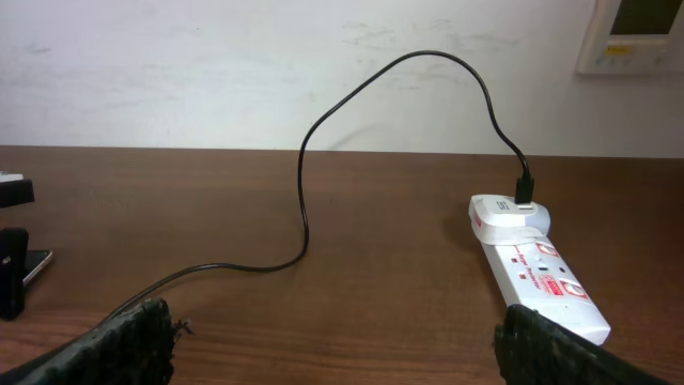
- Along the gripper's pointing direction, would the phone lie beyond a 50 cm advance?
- nope
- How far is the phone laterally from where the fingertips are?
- left 32.4 cm
